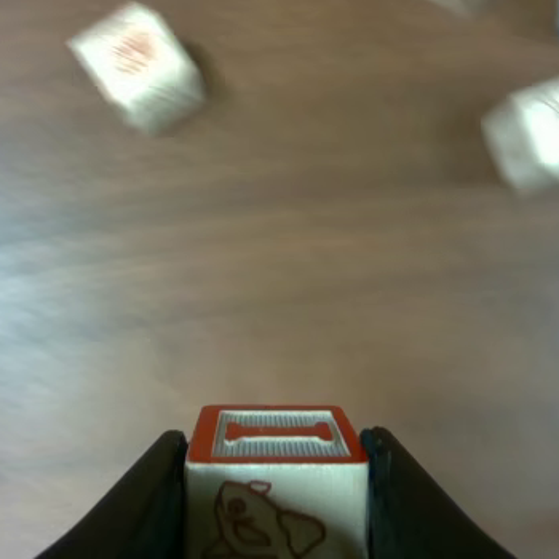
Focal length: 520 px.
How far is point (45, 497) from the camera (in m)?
0.209
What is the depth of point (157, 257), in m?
0.217
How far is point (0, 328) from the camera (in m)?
0.213
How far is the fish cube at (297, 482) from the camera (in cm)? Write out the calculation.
Real size ~ 2.8 cm
Opposite edges: (186, 482), (366, 482)
Apparent size = 366 - 186 = 180 px
Depth = focal length * real size / apparent size = 520 * 2.8 / 180 = 8.1 cm
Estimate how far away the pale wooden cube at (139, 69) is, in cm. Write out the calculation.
Real size ~ 3.3 cm
Opposite edges: (105, 94), (178, 42)
Apparent size = sqrt((178 - 105)**2 + (94 - 42)**2) = 90 px
Depth = focal length * real size / apparent size = 520 * 3.3 / 90 = 19.1 cm
